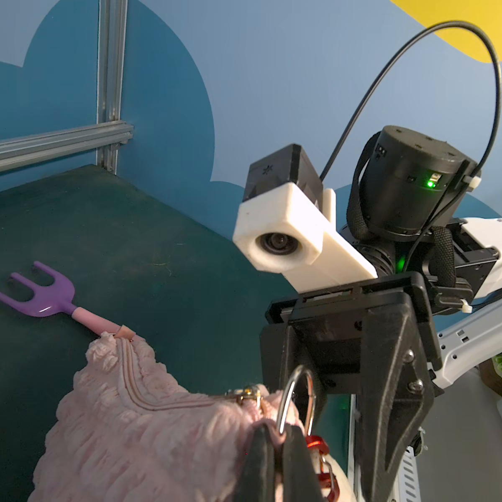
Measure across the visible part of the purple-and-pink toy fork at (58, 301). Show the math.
Physical size ≈ 15.8 cm
Endpoints: (10, 276), (115, 332)
Size in the image = sqrt((115 - 10)^2 + (332 - 276)^2) = 119 px
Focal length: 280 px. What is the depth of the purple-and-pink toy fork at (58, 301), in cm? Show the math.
Depth = focal length * physical size / size in the image = 280 * 15.8 / 119 = 37.2 cm
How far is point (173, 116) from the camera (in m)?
0.620
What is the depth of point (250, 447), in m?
0.080
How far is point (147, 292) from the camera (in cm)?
46.8
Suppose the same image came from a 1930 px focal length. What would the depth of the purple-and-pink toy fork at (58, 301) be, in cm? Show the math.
Depth = focal length * physical size / size in the image = 1930 * 15.8 / 119 = 256.3 cm
